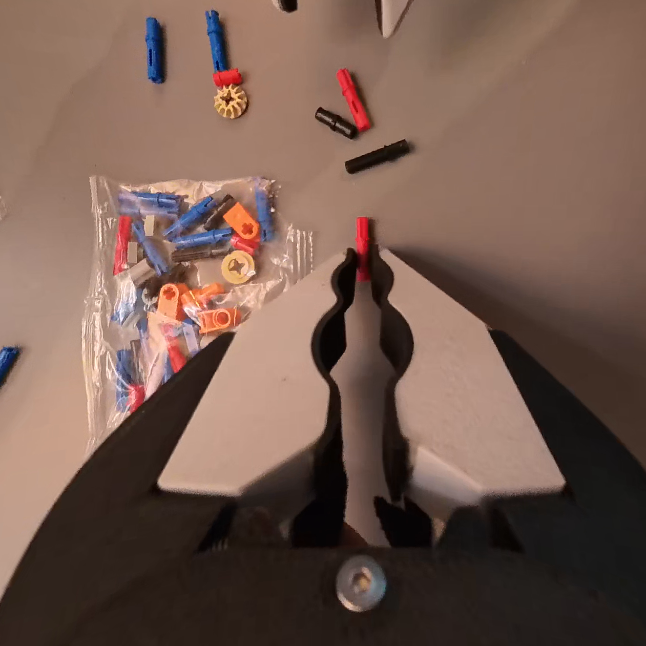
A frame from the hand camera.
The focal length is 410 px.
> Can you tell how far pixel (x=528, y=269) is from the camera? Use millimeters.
about 140 mm
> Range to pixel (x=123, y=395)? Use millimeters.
about 176 mm
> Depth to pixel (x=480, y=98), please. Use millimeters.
about 140 mm
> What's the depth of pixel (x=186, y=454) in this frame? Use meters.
about 0.073 m
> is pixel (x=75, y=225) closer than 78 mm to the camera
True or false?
false
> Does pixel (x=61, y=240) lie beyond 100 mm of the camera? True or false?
true
